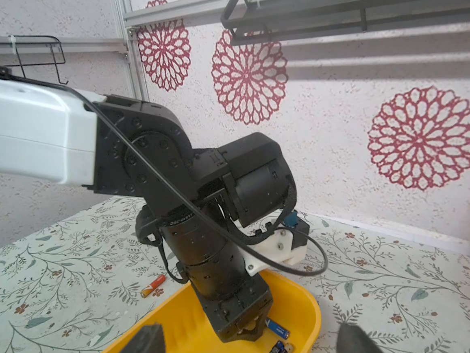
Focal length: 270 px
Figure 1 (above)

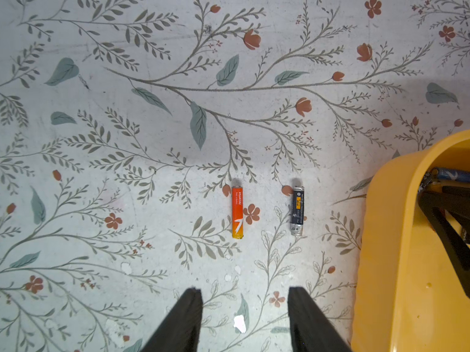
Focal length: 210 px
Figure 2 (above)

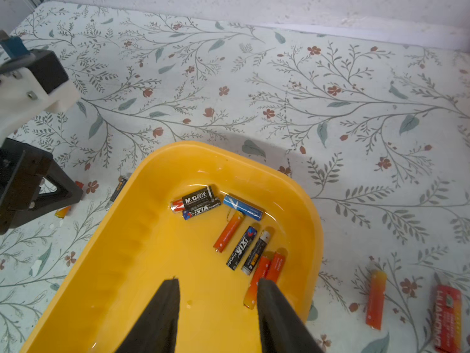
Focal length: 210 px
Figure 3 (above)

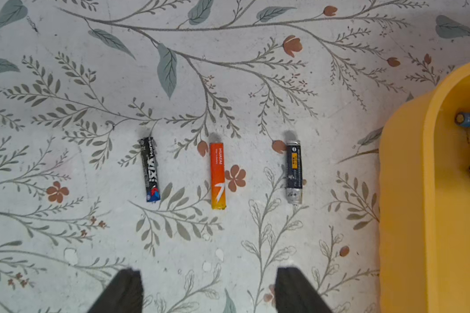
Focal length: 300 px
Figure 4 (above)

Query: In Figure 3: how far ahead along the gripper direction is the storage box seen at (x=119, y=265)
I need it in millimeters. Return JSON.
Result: {"value_mm": 84}
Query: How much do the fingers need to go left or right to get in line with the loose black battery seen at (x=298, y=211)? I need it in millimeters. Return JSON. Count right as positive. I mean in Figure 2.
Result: {"right_mm": 42}
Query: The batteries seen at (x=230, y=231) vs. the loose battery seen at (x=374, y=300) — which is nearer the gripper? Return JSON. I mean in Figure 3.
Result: {"value": "batteries"}
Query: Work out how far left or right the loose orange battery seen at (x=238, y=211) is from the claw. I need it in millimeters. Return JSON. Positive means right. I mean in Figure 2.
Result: {"right_mm": -11}
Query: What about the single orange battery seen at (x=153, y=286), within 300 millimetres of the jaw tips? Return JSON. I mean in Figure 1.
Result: {"value": false}
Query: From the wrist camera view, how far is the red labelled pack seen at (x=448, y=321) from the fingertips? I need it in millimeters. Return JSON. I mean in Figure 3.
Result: {"value_mm": 204}
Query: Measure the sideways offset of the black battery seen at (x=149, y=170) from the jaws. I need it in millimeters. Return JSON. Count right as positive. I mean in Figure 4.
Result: {"right_mm": -47}
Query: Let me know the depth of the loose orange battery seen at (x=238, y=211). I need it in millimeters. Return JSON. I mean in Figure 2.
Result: {"value_mm": 184}
